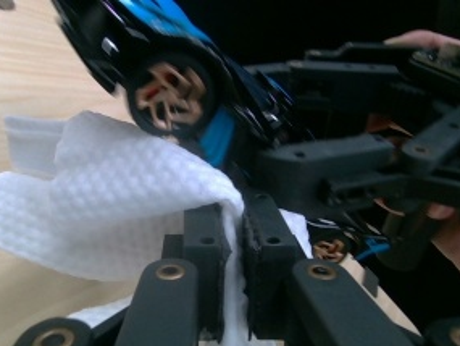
Query: Facing the lens head-on, would the car be off to your right or left?
Result: right
Query: Would a person facing the camera need to reach to their left to get the car?
Result: no
